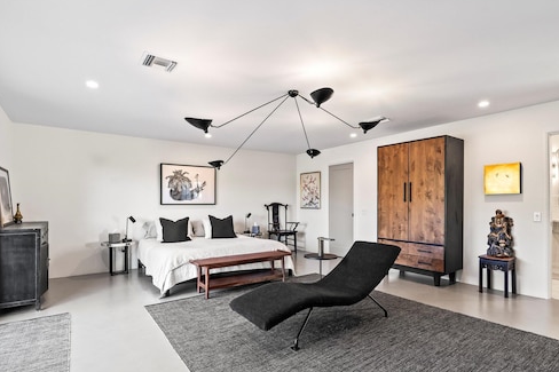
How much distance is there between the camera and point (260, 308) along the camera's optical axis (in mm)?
2781

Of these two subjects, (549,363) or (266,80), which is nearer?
(549,363)

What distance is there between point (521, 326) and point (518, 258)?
1.56m

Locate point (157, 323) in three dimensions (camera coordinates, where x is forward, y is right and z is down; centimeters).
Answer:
(333, -127, 145)

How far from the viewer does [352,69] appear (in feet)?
10.1

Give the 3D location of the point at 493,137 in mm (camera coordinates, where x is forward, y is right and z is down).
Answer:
(4610, 3125, -694)

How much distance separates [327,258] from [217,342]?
2.07 meters

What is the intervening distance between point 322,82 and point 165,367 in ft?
9.77

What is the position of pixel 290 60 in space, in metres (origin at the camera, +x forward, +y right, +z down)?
(2.88, 0.10, -1.11)

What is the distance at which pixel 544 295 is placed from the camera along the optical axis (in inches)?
158

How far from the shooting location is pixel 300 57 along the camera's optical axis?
2.84 metres

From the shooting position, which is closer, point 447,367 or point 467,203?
point 447,367

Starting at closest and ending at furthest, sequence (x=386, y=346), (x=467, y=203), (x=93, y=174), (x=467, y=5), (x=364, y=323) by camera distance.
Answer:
(x=467, y=5) → (x=386, y=346) → (x=364, y=323) → (x=467, y=203) → (x=93, y=174)

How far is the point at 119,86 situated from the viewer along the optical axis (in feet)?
11.7

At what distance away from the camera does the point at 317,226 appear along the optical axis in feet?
25.4

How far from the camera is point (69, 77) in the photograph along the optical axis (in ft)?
10.9

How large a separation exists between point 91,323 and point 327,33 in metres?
3.59

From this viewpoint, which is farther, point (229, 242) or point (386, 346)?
point (229, 242)

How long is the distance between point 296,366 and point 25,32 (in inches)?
127

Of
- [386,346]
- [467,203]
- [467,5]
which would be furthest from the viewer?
[467,203]

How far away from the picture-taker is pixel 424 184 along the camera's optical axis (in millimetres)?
4814

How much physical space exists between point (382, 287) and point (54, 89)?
15.9 ft

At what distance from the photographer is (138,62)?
2.97 m
